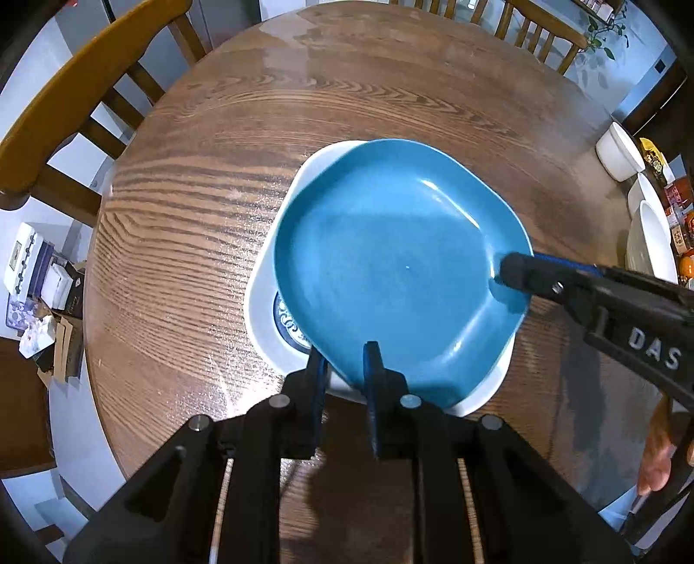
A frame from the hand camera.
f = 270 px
Tell me how far into the scene the white plate located at (264, 299) sits, measured from the camera. Answer in millimetres. Leave out the unit.
121
In this image, which is closer: the spot at pixel (230, 445) or the spot at pixel (337, 237)?
spot at pixel (230, 445)
which is deeper the spot at pixel (126, 202) or the teal plate located at (399, 264)
spot at pixel (126, 202)
